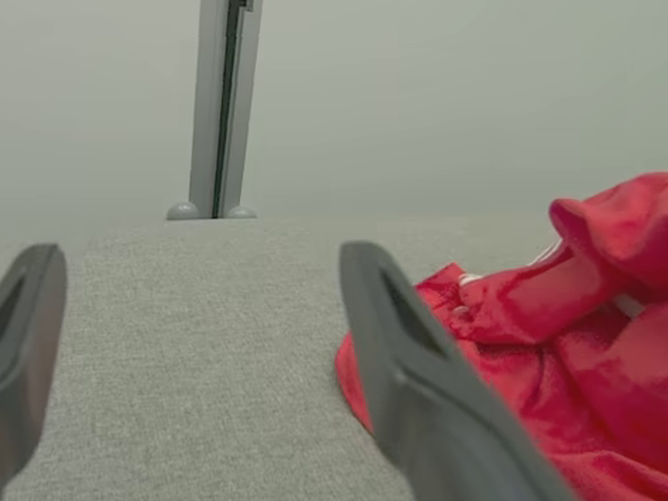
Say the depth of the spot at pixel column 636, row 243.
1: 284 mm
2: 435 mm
1
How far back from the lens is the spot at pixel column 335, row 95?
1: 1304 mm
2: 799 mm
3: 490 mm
2
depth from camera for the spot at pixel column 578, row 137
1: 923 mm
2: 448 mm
1
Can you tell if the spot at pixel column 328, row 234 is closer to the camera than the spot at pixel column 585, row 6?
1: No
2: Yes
2
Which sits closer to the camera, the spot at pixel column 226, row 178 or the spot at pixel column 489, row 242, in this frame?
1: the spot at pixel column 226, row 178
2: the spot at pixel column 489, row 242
2
